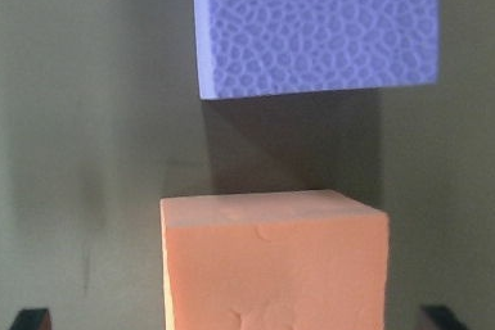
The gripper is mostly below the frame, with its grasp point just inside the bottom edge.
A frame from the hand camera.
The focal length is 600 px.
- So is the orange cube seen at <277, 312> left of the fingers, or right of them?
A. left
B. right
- B
